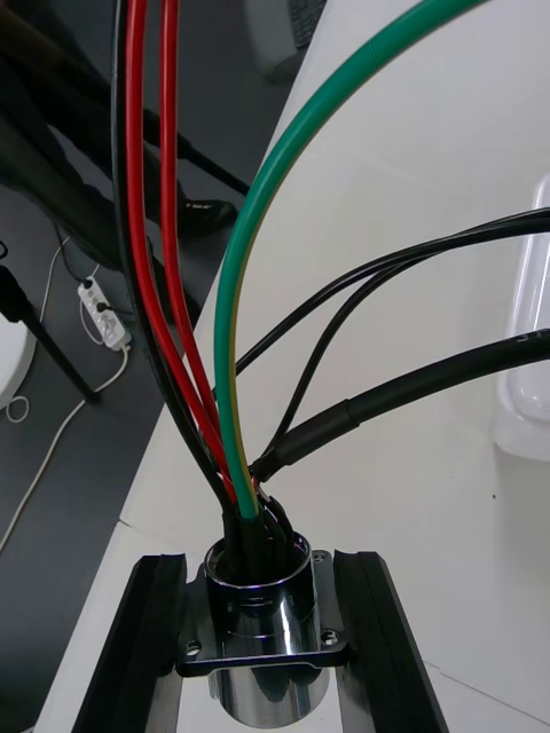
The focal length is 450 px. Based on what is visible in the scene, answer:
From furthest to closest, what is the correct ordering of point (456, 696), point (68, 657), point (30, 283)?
point (30, 283), point (68, 657), point (456, 696)

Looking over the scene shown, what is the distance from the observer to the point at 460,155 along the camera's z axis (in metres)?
0.377

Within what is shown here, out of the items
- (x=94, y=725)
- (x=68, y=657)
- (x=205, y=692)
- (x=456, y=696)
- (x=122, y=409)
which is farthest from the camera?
(x=122, y=409)

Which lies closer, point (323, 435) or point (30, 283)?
point (323, 435)

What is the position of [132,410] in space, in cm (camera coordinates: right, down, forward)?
(-39.8, 13.2, 128.9)

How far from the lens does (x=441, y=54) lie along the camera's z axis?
424 millimetres

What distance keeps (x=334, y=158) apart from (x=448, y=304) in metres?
0.190

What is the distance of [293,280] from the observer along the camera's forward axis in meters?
0.390

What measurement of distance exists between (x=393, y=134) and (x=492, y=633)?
0.398 m

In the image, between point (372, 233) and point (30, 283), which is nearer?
point (372, 233)

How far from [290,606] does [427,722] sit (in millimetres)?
36

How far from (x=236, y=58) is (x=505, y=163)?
1637mm

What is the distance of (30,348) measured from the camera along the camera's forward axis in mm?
1488

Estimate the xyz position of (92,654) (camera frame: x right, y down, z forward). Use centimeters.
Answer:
(-13.4, 21.8, 33.3)

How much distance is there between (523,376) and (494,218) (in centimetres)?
20.3

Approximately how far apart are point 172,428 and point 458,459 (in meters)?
0.222

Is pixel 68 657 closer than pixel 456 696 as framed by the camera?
No

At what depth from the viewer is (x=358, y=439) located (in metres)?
0.320

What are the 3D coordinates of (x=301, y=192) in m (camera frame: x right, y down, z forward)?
(0.029, -0.162, 0.422)

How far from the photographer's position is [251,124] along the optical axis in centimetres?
148.4

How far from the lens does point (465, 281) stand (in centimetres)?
33.5

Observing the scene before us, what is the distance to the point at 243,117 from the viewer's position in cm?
151.3

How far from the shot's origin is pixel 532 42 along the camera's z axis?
0.393m
